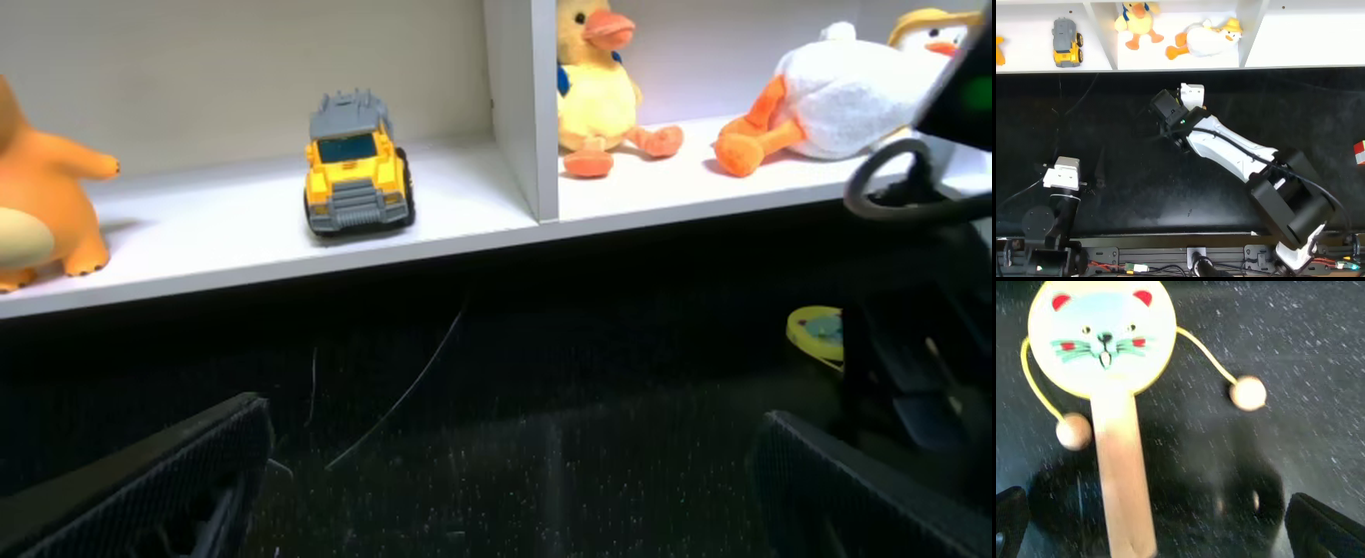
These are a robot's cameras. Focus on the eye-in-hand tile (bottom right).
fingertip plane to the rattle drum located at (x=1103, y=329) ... 9 mm.
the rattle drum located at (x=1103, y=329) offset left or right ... Left: 17 mm.
